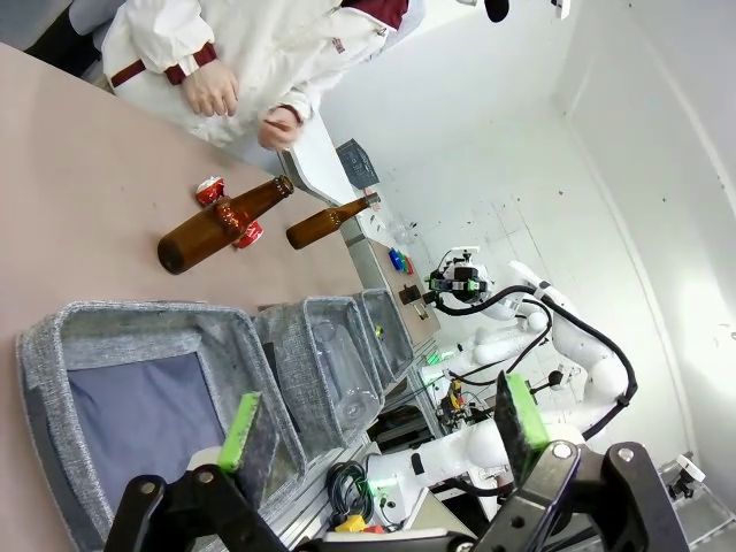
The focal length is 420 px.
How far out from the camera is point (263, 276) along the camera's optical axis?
73.2cm

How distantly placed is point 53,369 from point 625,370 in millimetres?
1059

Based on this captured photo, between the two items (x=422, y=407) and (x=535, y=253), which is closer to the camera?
(x=422, y=407)

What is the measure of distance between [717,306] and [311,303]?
2.80 meters

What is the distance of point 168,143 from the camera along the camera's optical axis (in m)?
0.59

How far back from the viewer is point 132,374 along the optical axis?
0.36 meters

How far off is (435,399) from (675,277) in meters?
2.13

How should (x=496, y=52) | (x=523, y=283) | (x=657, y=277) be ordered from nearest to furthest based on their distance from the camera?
(x=523, y=283), (x=496, y=52), (x=657, y=277)

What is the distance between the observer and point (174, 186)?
1.872ft

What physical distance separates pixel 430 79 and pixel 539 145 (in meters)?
1.46

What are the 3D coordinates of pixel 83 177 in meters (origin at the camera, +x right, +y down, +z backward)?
(-0.329, -0.121, -0.394)

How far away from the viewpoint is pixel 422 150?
143.77 inches

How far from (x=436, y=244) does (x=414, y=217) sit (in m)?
0.32

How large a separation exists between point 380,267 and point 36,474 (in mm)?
2099

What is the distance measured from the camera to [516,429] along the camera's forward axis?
11.0 centimetres

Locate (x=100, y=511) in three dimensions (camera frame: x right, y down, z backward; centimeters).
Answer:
(-17.7, 15.1, -20.6)

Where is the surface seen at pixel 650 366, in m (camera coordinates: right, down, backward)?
(2.627, 0.781, -3.226)

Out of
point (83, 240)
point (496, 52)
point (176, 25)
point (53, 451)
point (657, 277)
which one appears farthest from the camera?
point (657, 277)

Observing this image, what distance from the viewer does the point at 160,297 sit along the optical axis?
1.504 feet

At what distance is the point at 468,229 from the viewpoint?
12.188ft

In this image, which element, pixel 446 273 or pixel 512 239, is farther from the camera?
pixel 512 239

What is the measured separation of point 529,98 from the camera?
10.160ft
